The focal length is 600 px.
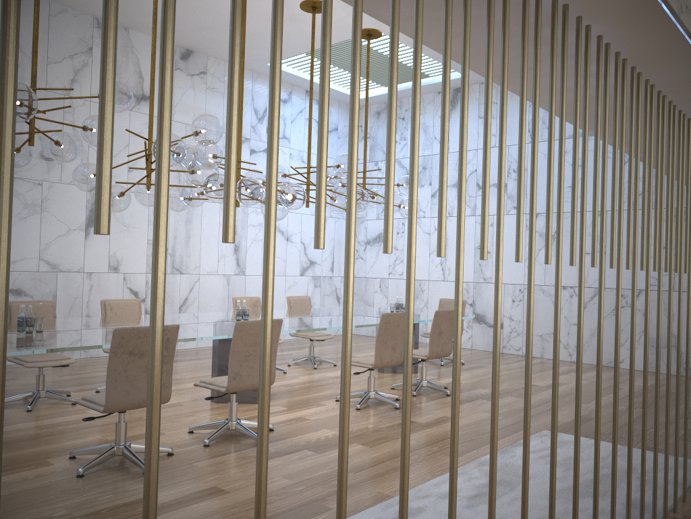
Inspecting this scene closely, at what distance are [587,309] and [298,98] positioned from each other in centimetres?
668

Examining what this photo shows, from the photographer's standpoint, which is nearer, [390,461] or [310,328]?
[390,461]

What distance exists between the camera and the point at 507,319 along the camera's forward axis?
35.3 feet

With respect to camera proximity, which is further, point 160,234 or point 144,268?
point 144,268

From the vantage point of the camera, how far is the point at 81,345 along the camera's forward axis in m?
4.15

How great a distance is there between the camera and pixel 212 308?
10424mm

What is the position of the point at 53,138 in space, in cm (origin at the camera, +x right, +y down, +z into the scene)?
(-260, -108, 534)

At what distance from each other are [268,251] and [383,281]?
37.8 feet

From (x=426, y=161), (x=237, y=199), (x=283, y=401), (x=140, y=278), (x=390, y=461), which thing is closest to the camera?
(x=390, y=461)

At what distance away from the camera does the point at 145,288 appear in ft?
31.0

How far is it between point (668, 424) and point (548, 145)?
2.22 m

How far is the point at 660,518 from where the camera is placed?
140 inches

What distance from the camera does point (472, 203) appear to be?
1130 cm

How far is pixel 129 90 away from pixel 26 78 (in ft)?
13.1

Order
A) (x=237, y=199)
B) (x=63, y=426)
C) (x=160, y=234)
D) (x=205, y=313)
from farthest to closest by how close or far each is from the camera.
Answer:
(x=205, y=313) > (x=237, y=199) > (x=63, y=426) > (x=160, y=234)

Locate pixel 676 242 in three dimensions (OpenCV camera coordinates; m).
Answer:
(2.00, -0.10, 3.62)

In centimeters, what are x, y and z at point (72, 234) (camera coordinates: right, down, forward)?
(-391, -36, 857)

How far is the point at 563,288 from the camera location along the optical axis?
10.1m

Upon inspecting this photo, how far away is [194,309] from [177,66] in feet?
13.2

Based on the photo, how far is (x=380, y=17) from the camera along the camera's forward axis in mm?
2554

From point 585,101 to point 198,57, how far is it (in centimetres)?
889

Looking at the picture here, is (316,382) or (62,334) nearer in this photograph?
(62,334)

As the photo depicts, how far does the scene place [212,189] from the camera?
5573 mm
